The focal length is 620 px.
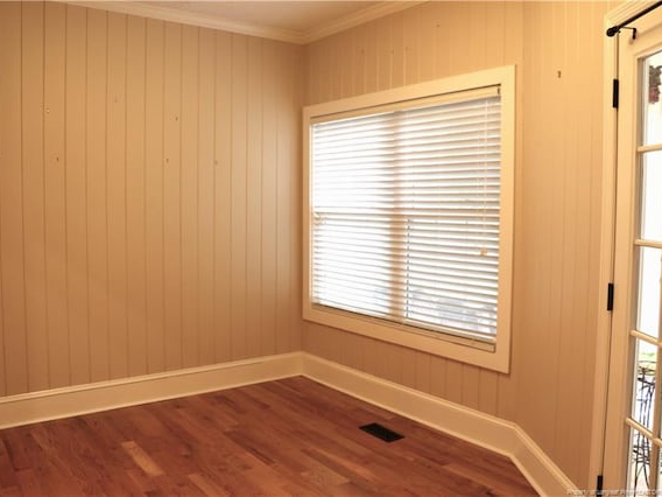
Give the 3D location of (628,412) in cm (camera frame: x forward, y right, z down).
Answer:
(238, 113, 62)

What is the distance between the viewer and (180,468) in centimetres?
332

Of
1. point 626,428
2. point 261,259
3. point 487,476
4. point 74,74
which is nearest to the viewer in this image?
point 626,428

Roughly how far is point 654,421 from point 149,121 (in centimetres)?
360

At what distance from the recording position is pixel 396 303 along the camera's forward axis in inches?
168

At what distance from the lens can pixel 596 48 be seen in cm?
258

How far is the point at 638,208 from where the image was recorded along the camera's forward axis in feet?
7.56

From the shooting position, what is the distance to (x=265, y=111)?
4905 millimetres

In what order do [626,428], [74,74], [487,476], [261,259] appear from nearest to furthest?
[626,428]
[487,476]
[74,74]
[261,259]

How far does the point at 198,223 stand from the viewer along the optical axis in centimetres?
463

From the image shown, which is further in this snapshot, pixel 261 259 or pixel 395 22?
pixel 261 259

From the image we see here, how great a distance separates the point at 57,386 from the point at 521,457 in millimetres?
2939

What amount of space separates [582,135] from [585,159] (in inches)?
4.3

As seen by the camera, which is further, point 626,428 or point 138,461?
point 138,461

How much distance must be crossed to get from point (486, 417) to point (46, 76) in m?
3.48

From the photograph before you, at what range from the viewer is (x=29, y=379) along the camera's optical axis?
13.0ft

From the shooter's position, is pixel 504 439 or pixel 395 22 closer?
pixel 504 439

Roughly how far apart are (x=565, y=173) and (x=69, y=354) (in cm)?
327

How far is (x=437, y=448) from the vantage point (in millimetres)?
3622

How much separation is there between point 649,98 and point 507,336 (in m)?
1.64

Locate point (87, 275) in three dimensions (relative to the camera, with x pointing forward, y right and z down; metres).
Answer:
(4.18, -1.65, 0.19)

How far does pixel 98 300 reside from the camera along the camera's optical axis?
4232mm

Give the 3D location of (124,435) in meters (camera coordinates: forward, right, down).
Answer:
(3.77, -1.27, 1.15)
